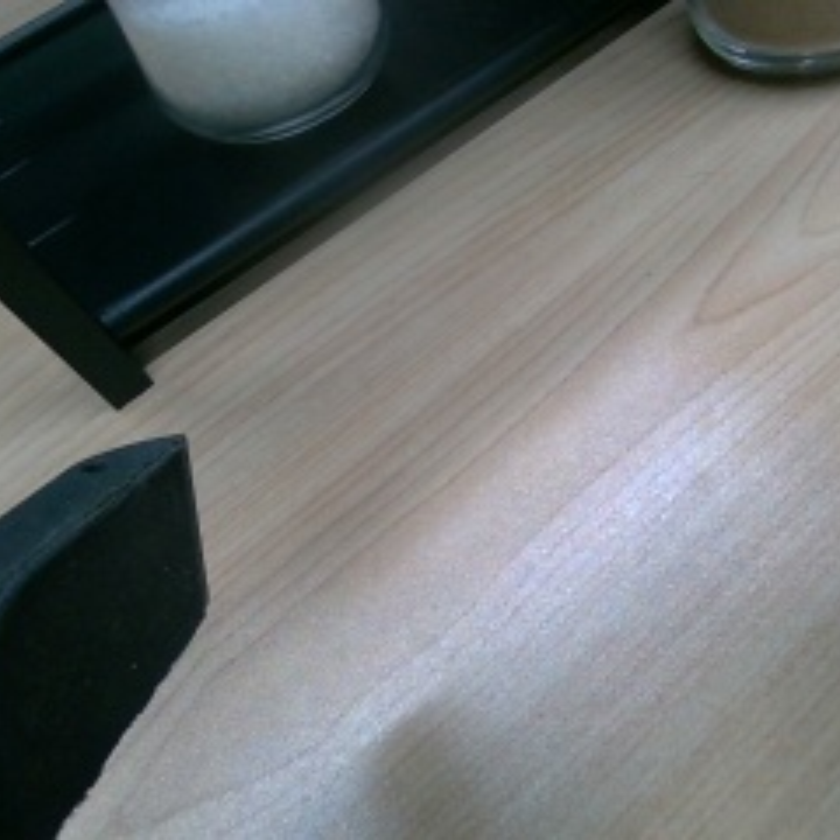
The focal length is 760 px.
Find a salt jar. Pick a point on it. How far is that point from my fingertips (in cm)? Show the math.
Where the fingertips would meet: pixel (551, 471), depth ≈ 11.4 cm
Salt jar: pixel (257, 64), depth ≈ 18.0 cm
Ahead = object depth - fingertip depth = 18.0 - 11.4 = 6.6 cm
Right of the fingertips ≈ -6.4 cm
Down from the fingertips ≈ -9.2 cm
Total distance = √(ahead² + right² + down²) = √(6.6² + (-6.4)² + (-9.2)²) = 13.0 cm
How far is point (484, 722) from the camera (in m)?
0.110
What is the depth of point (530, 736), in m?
0.108
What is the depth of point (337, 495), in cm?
14.2
